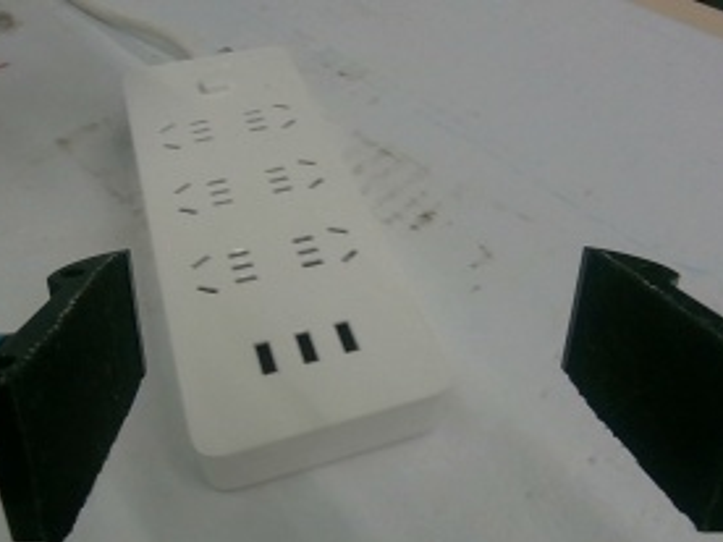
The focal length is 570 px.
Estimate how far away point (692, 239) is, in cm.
25.9
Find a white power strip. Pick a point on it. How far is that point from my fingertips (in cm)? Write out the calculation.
Where the fingertips would meet: at (353, 346), depth ≈ 11.2 cm
White power strip: at (310, 367), depth ≈ 18.6 cm
Forward = object depth - fingertip depth = 18.6 - 11.2 = 7.4 cm
Right of the fingertips ≈ -0.8 cm
Down from the fingertips ≈ 1.1 cm
Straight-line distance = √(forward² + right² + down²) = √(7.4² + (-0.8)² + 1.1²) = 7.5 cm
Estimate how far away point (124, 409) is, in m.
0.10
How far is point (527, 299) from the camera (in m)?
0.24
